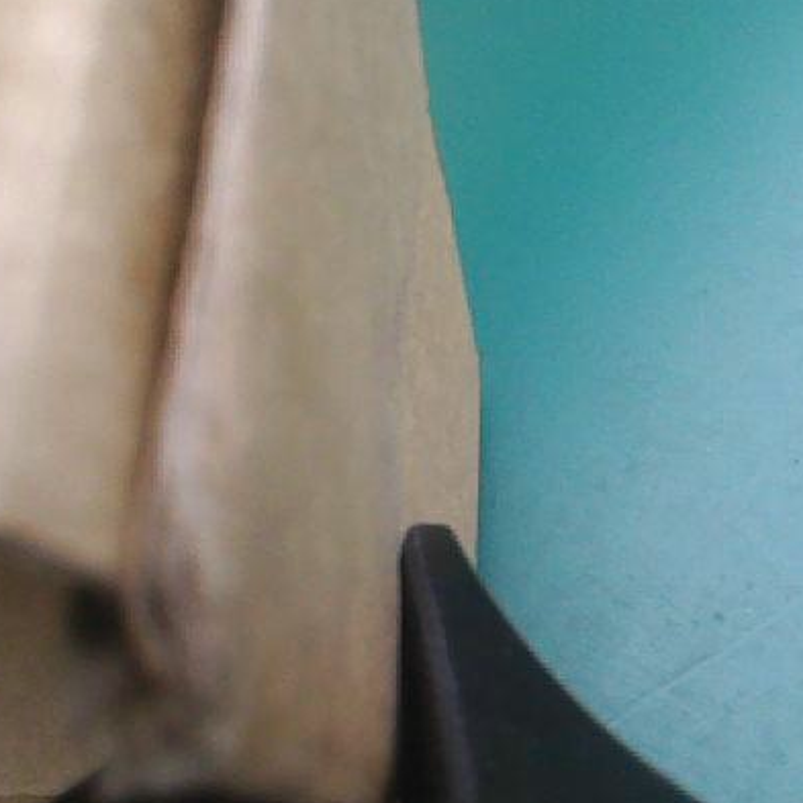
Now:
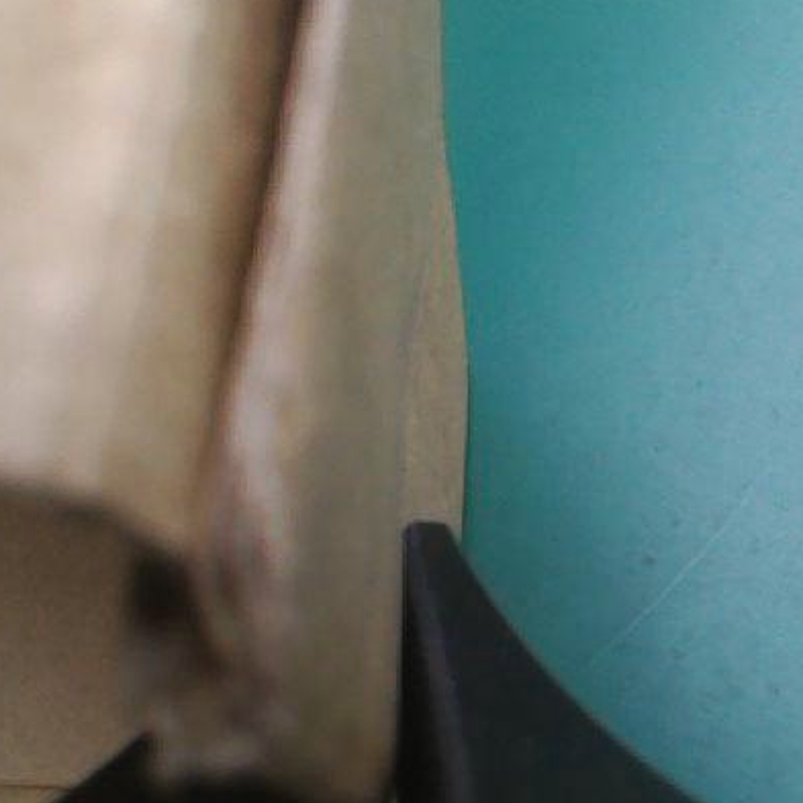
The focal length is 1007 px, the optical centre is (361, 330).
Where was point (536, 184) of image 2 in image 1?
[668, 238]
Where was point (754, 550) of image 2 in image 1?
out of view
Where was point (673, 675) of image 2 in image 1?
[722, 726]
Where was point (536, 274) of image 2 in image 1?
[653, 323]
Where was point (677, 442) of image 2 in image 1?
[764, 510]
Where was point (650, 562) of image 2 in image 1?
[718, 617]
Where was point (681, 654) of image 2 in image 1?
[733, 709]
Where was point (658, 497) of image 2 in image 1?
[737, 558]
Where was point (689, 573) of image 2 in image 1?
[754, 635]
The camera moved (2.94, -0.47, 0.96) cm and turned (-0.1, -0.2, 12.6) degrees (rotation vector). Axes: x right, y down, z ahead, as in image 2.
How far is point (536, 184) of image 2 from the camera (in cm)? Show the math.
Match in image 1: (668, 238)
Lens distortion: small
With the camera's turn undone = (668, 238) rotated by (0.1, 0.2, -12.6) degrees = (644, 171)
Parallax in x = 644 − 536 = 108 px
Pixels from centre = 644 − 361 = 283 px
Depth = (focal length × move right − pixels from centre × move ahead) / parallax = (1007 × 2.94 − 283 × 0.96) / 108 = (2960.58 − 271.68) / 108 = 2688.9 / 108 = 24.9 cm
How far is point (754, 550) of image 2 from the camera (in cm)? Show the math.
Match in image 1: out of view, so can't triangulate
Estimated depth ≈ 20.2 cm
